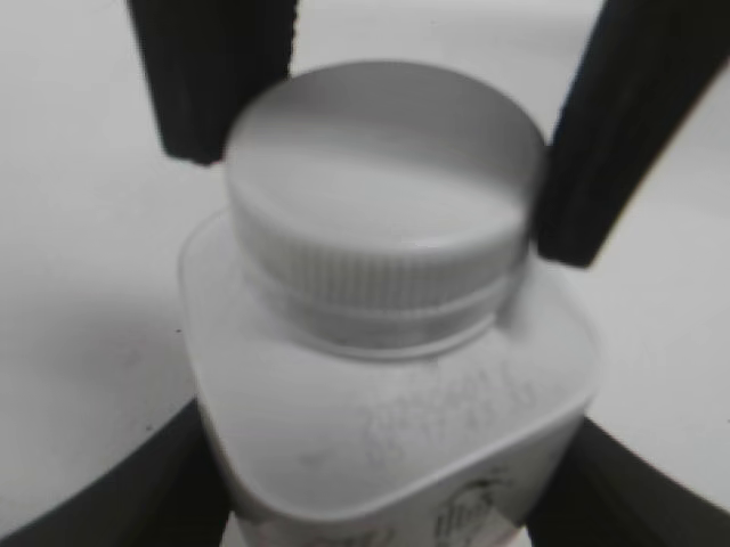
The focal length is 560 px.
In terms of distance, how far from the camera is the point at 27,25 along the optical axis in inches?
11.55

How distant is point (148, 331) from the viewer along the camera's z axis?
180mm

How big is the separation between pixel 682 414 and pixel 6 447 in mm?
194

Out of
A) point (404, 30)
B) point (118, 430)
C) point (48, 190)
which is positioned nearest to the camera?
point (118, 430)

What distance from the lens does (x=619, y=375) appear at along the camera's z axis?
17.9cm

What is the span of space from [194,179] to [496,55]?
0.582 feet

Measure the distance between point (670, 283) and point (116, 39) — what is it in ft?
0.92

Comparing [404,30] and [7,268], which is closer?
[7,268]

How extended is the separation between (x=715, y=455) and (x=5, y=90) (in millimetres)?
313

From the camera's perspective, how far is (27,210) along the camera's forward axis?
0.700 feet

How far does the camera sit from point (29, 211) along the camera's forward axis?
21.3cm

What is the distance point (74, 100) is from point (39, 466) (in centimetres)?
17.0

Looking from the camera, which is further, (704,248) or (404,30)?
(404,30)

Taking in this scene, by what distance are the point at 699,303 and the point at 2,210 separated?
25.5 centimetres

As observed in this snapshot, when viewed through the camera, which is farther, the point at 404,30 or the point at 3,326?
the point at 404,30

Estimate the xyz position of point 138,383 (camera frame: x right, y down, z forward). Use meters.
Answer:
(-0.068, 0.038, 0.169)

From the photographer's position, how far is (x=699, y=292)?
7.85 inches

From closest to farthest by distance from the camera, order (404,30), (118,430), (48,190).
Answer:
1. (118,430)
2. (48,190)
3. (404,30)

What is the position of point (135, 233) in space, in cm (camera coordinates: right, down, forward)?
(-8.4, -0.8, 20.5)

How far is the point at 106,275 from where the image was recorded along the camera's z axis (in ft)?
0.64

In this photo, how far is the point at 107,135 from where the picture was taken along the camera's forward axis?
241mm

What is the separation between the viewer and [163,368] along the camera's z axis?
0.17 meters

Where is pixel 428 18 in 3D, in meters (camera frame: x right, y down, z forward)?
(0.036, -0.136, 0.324)
